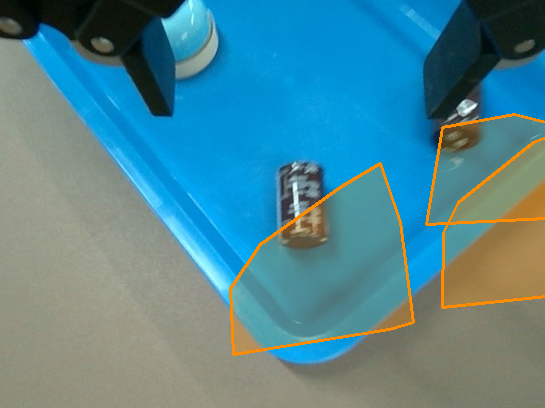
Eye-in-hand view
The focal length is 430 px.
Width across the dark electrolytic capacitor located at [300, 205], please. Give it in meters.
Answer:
0.027 metres
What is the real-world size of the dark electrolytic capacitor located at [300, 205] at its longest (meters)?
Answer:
0.053 metres
